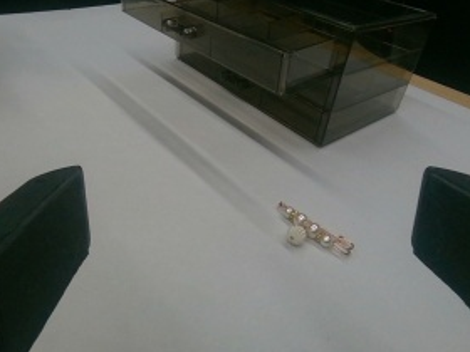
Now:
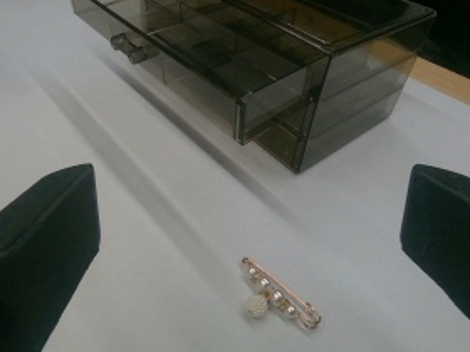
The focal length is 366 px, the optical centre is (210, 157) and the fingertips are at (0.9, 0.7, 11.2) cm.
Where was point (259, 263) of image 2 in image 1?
[294, 206]
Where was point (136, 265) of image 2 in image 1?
[183, 205]
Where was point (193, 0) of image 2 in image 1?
[227, 5]
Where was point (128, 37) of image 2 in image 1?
[178, 21]
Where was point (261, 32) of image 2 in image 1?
[290, 24]
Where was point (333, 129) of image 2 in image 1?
[352, 108]
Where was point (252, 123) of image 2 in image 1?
[291, 82]
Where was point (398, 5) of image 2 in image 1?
[403, 11]
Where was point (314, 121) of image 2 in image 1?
[338, 95]
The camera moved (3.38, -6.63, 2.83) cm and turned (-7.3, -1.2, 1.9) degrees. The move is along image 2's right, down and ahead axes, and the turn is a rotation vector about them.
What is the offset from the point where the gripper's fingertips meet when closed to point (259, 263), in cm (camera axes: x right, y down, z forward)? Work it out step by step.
Match in image 1: (294, 206)
Lens distortion: small
Without the rotation = (294, 206) rotated by (7.3, 1.2, -1.9) degrees = (302, 156)
Shift in y = 156 - 263 = -107 px
Pixels from centre = 156 - 157 = -1 px
Depth = (focal length * move down - pixels from centre * move ahead) / shift = (366 * (-6.63) - (-1) * 2.83) / (-107) = (-2426.58 - (-2.83)) / (-107) = -2423.75 / (-107) = 22.7 cm
Right of the camera = (x - centre x) * depth / focal length = (259 - 210) * 22.7 / 366 = 3.0 cm
Down from the camera = (y - centre y) * depth / focal length = (263 - 157) * 22.7 / 366 = 6.6 cm
From the fingertips = (right, down, depth) - fingertips = (3.0, 6.6, 22.7) - (0.9, 0.7, 11.2) = (2.1, 5.9, 11.5) cm
Would closing now pinch that exact spot? no
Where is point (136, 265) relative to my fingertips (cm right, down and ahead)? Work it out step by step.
Match in image 1: (183, 205)
Lens distortion: small
Without the rotation = (183, 205) rotated by (7.3, 1.2, -1.9) degrees = (192, 159)
Shift in y = 159 - 265 = -106 px
Pixels from centre = 159 - 157 = 2 px
Depth = (focal length * move down - pixels from centre * move ahead) / shift = (366 * (-6.63) - 2 * 2.83) / (-106) = (-2426.58 - 5.66) / (-106) = -2432.24 / (-106) = 22.9 cm
Right of the camera = (x - centre x) * depth / focal length = (136 - 210) * 22.9 / 366 = -4.6 cm
Down from the camera = (y - centre y) * depth / focal length = (265 - 157) * 22.9 / 366 = 6.8 cm
From the fingertips = (right, down, depth) - fingertips = (-4.6, 6.8, 22.9) - (0.9, 0.7, 11.2) = (-5.5, 6.1, 11.7) cm
Would closing now pinch that exact spot? no
